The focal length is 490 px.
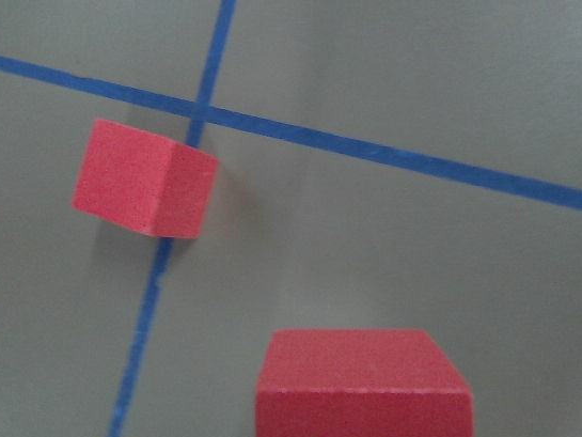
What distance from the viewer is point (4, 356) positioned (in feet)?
1.095

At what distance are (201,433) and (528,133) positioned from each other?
0.792 feet

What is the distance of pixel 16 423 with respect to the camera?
12.87 inches

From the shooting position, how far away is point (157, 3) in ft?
1.042

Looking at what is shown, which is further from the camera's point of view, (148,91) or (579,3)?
(148,91)

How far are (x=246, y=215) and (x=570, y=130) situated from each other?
0.177 m

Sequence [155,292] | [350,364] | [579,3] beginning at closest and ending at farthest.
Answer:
[350,364] → [579,3] → [155,292]

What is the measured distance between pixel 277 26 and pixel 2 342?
0.271m

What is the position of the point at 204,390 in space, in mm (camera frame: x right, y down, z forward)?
(-49, 98, 288)

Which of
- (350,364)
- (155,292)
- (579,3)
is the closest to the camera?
(350,364)

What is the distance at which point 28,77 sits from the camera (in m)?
0.347

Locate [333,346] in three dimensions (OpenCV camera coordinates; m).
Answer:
(0.012, 0.035, 0.136)

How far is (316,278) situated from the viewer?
0.272 metres

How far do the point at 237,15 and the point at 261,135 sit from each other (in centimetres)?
7.7

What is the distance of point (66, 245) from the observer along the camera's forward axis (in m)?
0.325

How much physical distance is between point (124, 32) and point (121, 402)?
0.234 meters

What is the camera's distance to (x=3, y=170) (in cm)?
34.7

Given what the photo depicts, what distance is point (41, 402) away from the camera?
1.057 feet

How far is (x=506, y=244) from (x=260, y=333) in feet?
0.461

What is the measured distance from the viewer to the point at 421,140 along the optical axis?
259 millimetres

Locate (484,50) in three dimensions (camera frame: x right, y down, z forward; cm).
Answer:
(10.1, -8.8, 25.2)

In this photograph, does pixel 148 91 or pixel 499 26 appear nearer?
pixel 499 26

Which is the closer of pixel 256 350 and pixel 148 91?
pixel 256 350
